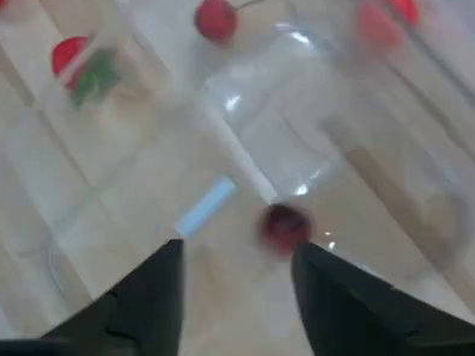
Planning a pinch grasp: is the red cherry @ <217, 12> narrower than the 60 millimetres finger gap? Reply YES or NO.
YES.
